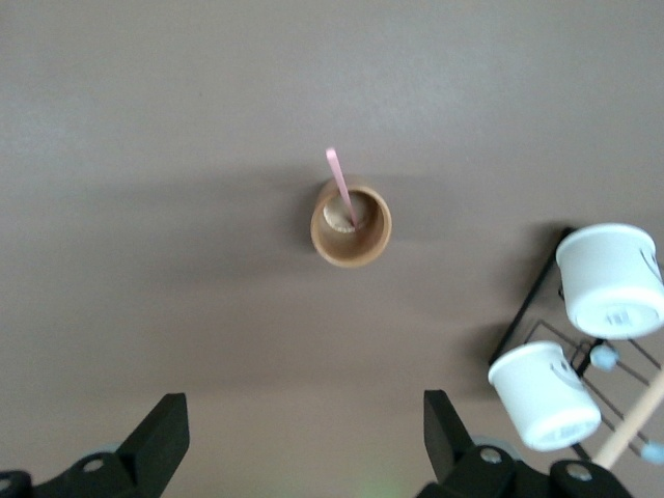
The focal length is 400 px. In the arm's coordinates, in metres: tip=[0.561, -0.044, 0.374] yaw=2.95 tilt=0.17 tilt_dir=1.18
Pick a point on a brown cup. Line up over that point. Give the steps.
Brown cup: pixel (347, 246)
Where the gripper would land: (331, 220)
Offset right in the image ≈ 0.019 m
Offset up in the image ≈ -0.024 m
Image right, in the arm's axes = (cos(yaw), sin(yaw)) = (cos(2.95), sin(2.95)) = (-0.982, 0.190)
Image up, in the arm's axes = (-sin(yaw), cos(yaw)) = (-0.190, -0.982)
Move = offset right × image right + offset up × image up = 0.019 × (-0.982, 0.190) + (-0.024) × (-0.190, -0.982) = (-0.014, 0.027) m
Target = tip + move = (0.561, -0.044) + (-0.014, 0.027) = (0.547, -0.017) m
Distance to move = √((-0.014)² + 0.027²) = 0.030 m
Already lined up (within 0.02 m)? 0.030 ≥ 0.02, so no
